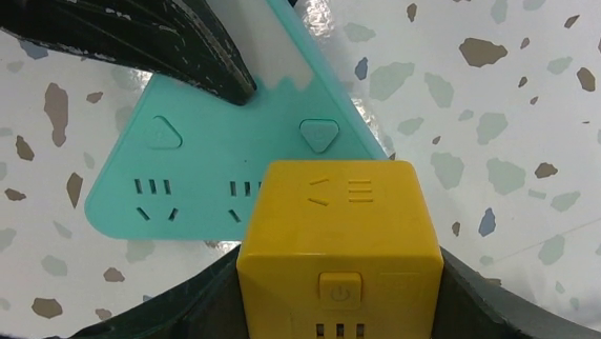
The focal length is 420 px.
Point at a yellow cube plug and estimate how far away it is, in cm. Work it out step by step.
Location: (342, 263)
Endpoints: (239, 272), (440, 272)
Apparent size = 440 - 239 = 201 px
Actual size ~ 5.7 cm
Depth = focal length * actual size / apparent size = 420 * 5.7 / 201 = 11.9 cm
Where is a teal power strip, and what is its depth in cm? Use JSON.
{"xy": [181, 177], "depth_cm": 18.0}
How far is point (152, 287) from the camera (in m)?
0.227
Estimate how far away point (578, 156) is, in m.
0.226
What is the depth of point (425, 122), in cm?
21.9
